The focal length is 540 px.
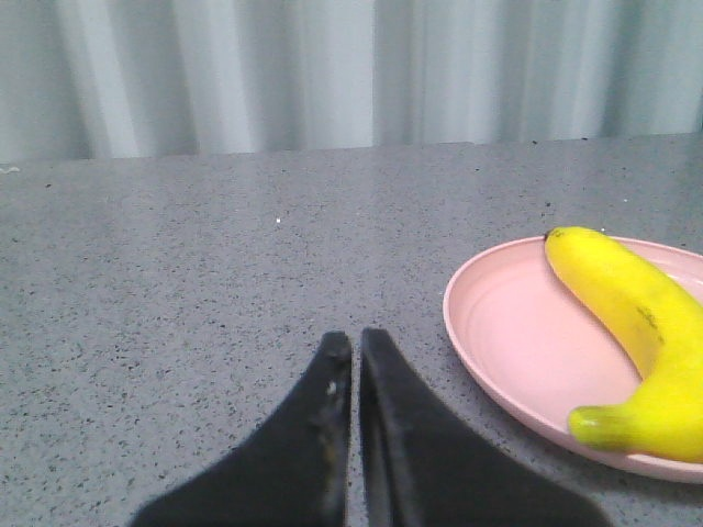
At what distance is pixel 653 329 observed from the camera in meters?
0.275

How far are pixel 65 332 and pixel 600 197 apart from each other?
46.2 cm

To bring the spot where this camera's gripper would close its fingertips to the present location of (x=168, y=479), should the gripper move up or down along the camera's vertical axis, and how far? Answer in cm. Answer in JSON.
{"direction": "down", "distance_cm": 7.5}

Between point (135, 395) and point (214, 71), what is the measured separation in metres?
0.448

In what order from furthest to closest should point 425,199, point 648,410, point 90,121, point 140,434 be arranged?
point 90,121, point 425,199, point 140,434, point 648,410

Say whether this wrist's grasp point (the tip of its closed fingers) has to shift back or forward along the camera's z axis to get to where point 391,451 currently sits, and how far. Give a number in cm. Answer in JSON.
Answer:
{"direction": "back", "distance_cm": 4.9}

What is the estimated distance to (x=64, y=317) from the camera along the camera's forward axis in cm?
36.5

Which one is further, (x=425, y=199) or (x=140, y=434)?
(x=425, y=199)

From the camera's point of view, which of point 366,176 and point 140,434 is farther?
point 366,176

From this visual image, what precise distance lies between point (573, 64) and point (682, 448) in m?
0.536

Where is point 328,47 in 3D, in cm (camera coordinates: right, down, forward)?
(-2.7, -22.7, 63.7)

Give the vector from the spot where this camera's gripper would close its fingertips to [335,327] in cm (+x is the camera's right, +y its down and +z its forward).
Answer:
(-1.0, 2.2, 23.0)

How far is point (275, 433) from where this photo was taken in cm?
7.2

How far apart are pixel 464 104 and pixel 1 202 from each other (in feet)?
1.706

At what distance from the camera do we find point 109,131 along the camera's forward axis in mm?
648

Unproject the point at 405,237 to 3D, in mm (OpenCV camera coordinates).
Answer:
(45, -3, 455)

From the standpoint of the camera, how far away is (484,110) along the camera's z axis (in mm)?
675

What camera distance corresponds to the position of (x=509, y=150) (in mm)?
643

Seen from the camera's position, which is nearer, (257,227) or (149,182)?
(257,227)

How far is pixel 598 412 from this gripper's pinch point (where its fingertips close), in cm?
14.9

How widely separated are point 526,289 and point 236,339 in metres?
0.196

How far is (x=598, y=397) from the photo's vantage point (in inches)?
11.17

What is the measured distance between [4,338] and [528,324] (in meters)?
0.330

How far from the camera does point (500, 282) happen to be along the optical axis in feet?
1.214

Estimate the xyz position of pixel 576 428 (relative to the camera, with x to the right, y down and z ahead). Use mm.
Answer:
(90, 75, 220)

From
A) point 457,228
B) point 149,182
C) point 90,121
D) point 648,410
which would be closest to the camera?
point 648,410

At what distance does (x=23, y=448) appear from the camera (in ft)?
0.878
